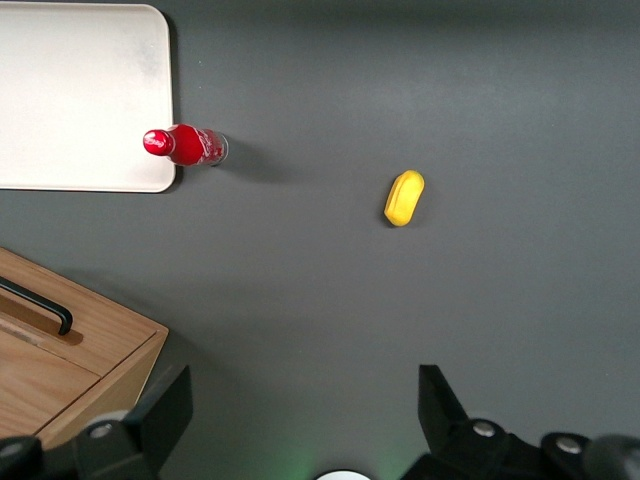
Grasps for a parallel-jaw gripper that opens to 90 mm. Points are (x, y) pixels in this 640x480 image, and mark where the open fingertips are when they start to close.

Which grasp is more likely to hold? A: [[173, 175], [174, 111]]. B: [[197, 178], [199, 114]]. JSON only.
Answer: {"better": "A", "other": "misses"}

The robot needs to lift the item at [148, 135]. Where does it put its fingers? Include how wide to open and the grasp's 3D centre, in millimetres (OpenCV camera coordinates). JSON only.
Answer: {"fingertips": [[172, 166], [176, 122]], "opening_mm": 50, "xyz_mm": [-170, -109, 435]}

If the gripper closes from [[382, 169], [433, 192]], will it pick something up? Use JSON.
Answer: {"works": true}

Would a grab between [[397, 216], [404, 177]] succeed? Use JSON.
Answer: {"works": false, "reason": "too_narrow"}

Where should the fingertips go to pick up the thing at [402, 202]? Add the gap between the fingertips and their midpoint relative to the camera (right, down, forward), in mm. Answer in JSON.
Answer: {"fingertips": [[383, 189], [419, 204]], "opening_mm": 58, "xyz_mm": [115, -65, 579]}

